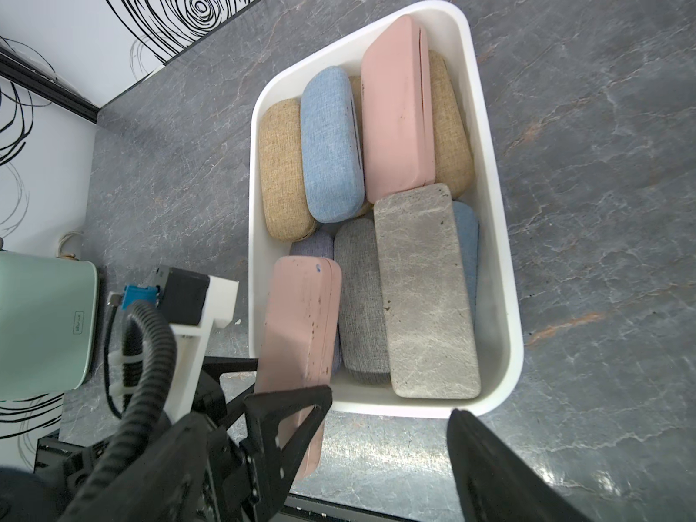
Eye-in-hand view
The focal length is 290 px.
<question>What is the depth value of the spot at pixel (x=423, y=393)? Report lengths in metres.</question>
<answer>I'd estimate 0.231 metres.</answer>
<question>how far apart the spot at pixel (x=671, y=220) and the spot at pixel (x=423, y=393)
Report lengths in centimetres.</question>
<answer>~23.5 centimetres</answer>
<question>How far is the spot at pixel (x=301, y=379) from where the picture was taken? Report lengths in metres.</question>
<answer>About 0.221 metres from the camera.</answer>
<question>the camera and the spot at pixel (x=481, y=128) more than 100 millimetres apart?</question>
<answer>Yes.</answer>
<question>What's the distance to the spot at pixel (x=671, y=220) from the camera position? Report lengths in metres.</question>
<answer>The spot at pixel (x=671, y=220) sits about 0.251 metres away.</answer>
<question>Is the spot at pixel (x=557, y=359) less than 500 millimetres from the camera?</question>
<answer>Yes.</answer>
